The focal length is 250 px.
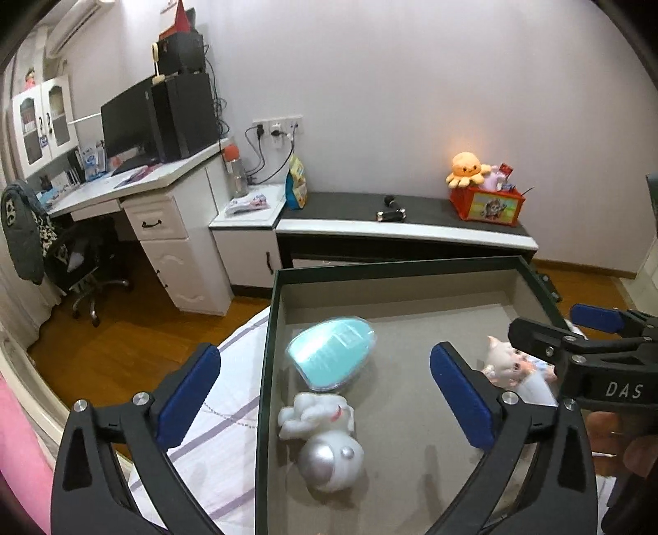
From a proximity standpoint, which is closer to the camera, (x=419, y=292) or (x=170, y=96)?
(x=419, y=292)

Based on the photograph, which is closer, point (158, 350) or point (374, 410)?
point (374, 410)

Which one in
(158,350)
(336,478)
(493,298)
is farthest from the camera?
(158,350)

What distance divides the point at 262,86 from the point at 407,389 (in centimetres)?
125.7

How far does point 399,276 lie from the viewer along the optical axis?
0.246 metres

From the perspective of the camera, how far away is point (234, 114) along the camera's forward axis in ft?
3.371

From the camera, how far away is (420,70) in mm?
787

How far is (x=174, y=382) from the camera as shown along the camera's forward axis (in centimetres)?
7.2

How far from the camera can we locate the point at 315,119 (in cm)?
102.0

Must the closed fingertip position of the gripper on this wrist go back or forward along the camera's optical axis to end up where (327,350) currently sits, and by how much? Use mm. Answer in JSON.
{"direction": "forward", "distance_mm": 60}

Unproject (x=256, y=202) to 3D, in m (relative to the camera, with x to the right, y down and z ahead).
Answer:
(-0.292, -0.301, 1.064)

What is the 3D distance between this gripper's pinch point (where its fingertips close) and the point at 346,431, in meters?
0.070

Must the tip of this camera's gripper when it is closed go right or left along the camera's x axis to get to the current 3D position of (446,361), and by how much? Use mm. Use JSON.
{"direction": "right", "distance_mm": 51}

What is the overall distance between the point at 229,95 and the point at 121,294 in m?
1.421

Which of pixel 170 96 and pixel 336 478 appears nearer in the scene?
pixel 336 478

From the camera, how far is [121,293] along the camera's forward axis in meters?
1.330

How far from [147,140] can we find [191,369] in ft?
4.716

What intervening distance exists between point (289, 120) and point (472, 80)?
2.948 ft

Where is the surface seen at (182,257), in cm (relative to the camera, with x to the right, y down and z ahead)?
(-58.6, -5.5, 94.5)

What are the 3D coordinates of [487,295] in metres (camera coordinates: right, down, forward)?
(0.199, 0.030, 0.258)

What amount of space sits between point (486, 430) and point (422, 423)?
0.460ft

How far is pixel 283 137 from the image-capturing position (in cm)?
107.9

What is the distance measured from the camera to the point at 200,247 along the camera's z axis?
967 millimetres

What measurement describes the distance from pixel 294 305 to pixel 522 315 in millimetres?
269

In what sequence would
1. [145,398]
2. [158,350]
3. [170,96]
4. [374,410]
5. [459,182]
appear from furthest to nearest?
[158,350], [459,182], [170,96], [374,410], [145,398]

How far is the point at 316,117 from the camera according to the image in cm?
101.2

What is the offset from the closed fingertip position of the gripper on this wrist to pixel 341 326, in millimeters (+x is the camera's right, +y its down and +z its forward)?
(16, 11, 74)
